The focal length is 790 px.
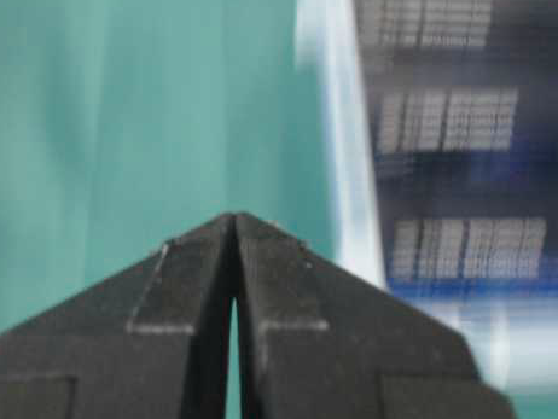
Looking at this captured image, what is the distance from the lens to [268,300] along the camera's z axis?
0.102 meters

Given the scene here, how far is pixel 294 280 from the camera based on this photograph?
108 mm

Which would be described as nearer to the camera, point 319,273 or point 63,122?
point 319,273

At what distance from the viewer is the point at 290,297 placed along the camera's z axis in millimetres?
102

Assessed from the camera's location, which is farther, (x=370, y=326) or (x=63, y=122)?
(x=63, y=122)

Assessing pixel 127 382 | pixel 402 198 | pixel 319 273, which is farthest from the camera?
pixel 402 198

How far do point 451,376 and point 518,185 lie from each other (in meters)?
0.364

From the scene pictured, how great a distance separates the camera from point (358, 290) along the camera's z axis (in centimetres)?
10.5

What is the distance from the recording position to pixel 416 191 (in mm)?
424

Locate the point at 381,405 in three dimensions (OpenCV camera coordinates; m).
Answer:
(0.010, 0.020, 0.080)

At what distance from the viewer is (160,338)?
0.089 m

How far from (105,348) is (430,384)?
0.035 meters

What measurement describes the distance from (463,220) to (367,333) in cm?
34.0

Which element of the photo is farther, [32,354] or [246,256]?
[246,256]

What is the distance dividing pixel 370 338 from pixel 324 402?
0.012 metres

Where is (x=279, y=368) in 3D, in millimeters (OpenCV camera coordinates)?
(0, 17, 84)

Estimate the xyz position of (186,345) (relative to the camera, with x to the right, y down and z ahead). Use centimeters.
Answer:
(-1.0, 1.5, 8.8)

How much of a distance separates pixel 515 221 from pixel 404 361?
35.3 cm

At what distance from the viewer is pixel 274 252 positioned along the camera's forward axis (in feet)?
0.395

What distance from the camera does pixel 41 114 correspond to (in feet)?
1.578

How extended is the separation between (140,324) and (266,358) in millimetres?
16

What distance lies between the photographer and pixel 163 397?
7.9 centimetres

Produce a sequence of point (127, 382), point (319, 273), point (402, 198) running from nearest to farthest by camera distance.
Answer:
point (127, 382) < point (319, 273) < point (402, 198)
